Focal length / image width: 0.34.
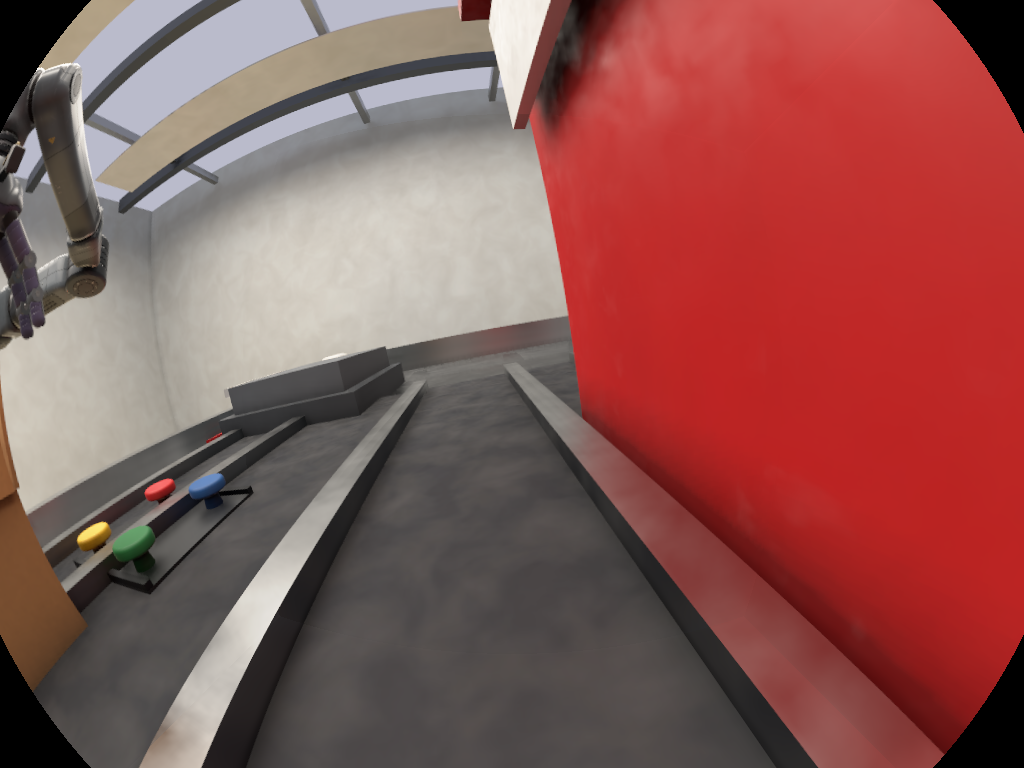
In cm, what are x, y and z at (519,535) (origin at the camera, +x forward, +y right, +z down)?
(18.7, 0.4, 8.8)

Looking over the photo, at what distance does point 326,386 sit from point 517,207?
3788 millimetres

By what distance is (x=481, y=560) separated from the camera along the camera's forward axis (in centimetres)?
16.9

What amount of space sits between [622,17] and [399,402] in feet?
1.783

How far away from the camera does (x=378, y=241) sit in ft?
11.775

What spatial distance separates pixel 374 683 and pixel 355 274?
4.202 meters

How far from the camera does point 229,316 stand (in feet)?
11.320

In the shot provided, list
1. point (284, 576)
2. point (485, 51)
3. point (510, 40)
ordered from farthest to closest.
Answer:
point (485, 51)
point (510, 40)
point (284, 576)

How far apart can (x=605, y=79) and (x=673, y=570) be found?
254 mm

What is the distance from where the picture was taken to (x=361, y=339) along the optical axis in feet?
12.369

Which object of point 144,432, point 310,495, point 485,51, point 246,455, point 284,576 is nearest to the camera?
point 284,576

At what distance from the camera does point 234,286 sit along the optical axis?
11.128ft

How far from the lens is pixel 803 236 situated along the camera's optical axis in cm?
7.0

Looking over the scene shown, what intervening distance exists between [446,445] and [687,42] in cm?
37.8

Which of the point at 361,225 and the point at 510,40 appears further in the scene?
the point at 361,225

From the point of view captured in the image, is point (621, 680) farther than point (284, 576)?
No

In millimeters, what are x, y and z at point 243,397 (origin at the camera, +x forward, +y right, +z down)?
(571, -567, 28)

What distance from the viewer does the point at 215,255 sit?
3255mm

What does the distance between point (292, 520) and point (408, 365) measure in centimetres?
113.1

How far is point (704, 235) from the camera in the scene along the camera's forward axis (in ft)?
0.387

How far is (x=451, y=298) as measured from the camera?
3.823 meters

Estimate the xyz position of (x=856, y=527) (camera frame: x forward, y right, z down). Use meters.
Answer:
(0.060, 0.105, 0.044)
